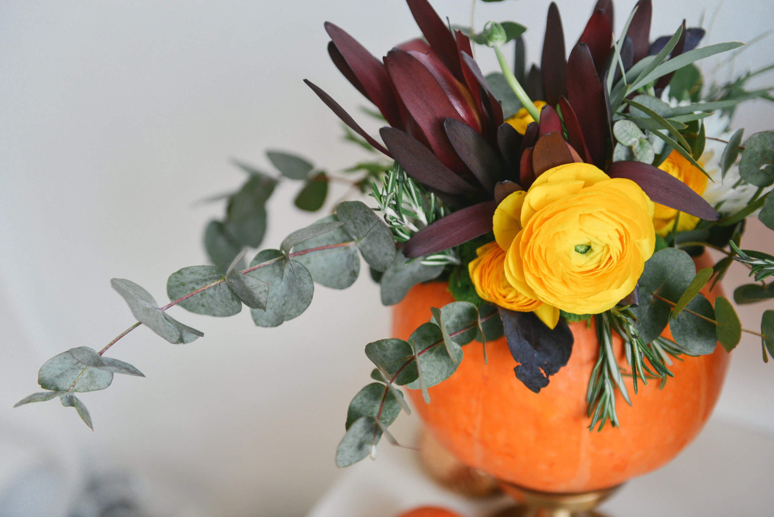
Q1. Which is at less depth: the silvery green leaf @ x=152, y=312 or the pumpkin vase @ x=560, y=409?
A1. The silvery green leaf.

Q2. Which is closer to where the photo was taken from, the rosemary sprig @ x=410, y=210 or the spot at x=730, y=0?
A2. The rosemary sprig @ x=410, y=210.

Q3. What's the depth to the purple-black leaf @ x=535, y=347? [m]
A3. About 0.318 m.

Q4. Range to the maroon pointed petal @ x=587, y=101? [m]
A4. About 0.301 m.

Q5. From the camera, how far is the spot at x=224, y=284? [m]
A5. About 0.292 m.

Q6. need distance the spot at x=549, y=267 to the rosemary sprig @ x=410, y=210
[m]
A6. About 0.095 m.

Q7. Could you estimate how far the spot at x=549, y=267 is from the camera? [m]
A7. About 0.280 m.

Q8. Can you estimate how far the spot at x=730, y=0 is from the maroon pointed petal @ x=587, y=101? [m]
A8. About 0.269 m.

